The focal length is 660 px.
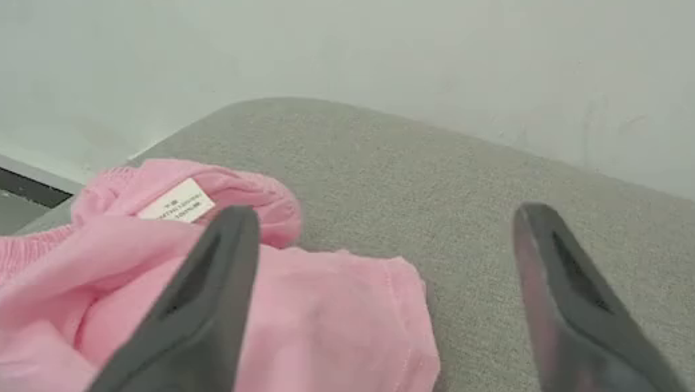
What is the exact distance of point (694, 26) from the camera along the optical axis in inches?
20.85

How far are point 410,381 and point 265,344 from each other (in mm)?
66

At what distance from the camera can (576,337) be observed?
7.7 centimetres

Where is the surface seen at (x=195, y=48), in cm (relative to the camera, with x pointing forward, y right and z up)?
(77.5, -17.8, 17.1)

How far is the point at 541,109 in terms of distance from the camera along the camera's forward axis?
629 millimetres

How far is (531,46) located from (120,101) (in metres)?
0.54

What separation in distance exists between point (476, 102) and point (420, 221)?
305 mm

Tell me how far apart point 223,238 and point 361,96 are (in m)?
0.62

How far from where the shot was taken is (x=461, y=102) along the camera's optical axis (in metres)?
0.66

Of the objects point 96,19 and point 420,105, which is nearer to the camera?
point 420,105

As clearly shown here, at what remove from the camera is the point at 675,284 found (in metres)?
0.35

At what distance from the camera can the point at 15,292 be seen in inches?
9.06

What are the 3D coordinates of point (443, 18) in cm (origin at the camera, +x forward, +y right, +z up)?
(62.6, 9.1, 17.2)

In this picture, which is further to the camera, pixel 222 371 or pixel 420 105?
pixel 420 105

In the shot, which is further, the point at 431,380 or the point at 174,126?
the point at 174,126

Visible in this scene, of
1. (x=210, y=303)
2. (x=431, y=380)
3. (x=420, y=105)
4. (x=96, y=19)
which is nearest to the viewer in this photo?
(x=210, y=303)

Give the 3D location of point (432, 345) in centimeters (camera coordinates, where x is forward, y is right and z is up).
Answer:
(27.6, 3.4, -6.2)

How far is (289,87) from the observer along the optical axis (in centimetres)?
74.4

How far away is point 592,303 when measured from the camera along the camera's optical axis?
3.26 inches

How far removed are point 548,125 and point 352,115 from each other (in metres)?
0.23

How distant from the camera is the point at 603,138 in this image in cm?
61.6

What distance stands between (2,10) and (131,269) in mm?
778

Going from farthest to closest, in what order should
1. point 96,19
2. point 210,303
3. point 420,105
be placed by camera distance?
point 96,19 → point 420,105 → point 210,303
